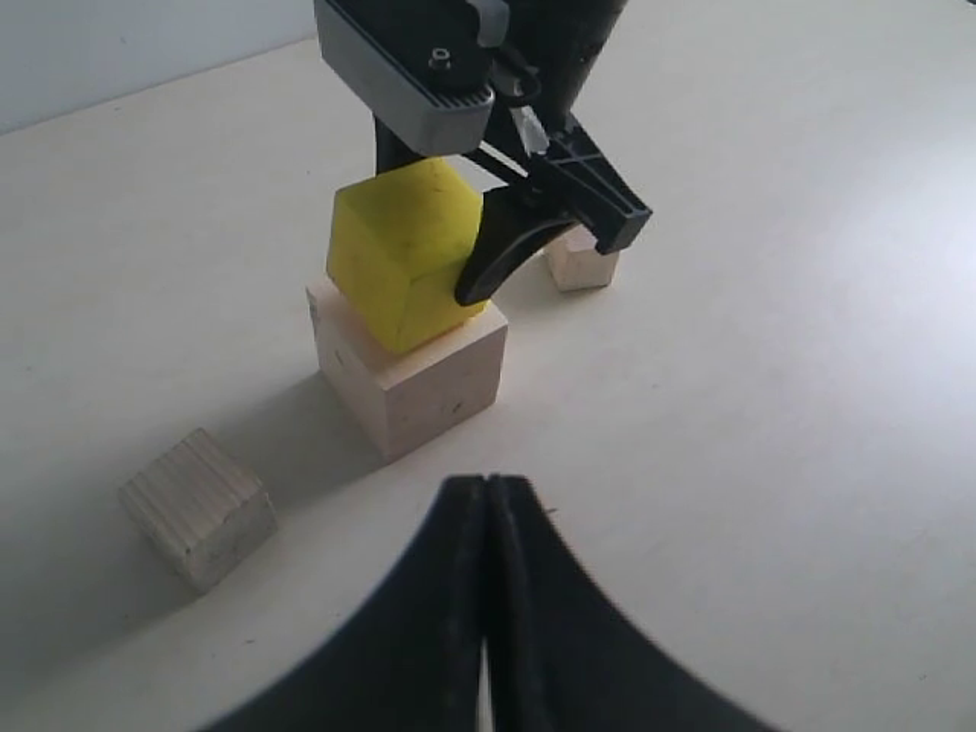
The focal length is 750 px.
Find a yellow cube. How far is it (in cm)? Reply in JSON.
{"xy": [404, 224], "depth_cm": 32.9}
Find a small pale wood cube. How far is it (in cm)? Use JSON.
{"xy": [202, 507], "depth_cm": 35.5}
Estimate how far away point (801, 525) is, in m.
0.424
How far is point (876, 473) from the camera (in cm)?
44.7
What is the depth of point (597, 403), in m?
0.464
